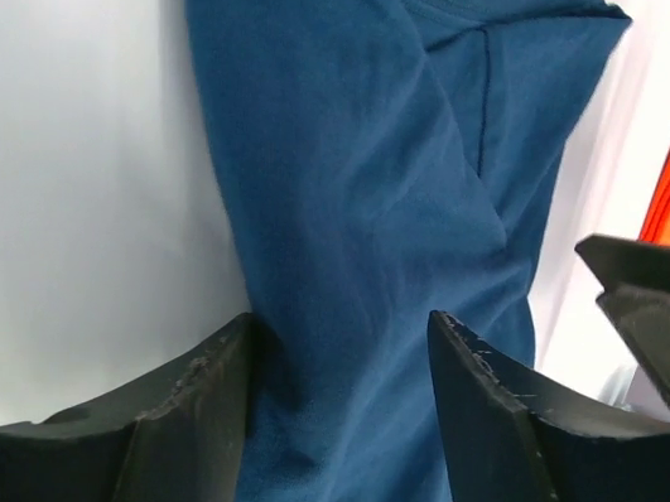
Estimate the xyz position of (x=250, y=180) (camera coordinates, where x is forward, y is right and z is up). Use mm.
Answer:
(120, -20, 17)

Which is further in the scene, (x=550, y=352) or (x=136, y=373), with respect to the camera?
(x=550, y=352)

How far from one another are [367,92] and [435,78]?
31mm

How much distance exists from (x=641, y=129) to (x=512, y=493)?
36.3cm

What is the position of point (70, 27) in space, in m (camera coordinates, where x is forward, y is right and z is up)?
(0.096, -0.051, 0.043)

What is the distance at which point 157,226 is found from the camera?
0.12 meters

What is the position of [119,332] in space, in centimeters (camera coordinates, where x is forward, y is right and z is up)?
(12.3, -5.3, -2.0)

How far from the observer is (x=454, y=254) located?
191mm

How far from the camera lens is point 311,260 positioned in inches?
5.10

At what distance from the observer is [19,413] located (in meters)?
0.11

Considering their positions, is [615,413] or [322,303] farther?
[322,303]

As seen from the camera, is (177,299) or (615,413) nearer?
(615,413)

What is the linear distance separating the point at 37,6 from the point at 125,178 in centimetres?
3.5

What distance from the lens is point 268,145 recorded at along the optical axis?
0.12 metres

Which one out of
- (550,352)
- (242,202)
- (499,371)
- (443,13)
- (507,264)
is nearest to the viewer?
(499,371)

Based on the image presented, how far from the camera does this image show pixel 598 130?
296 mm

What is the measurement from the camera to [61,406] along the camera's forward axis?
0.12 m

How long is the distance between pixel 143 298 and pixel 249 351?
0.03 meters

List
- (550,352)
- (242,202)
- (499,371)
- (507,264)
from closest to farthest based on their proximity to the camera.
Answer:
1. (499,371)
2. (242,202)
3. (507,264)
4. (550,352)

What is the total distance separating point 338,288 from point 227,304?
33 mm

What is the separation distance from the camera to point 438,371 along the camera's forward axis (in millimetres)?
136

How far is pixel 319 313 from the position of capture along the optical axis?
0.435 feet

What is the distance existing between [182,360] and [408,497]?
13.6 cm
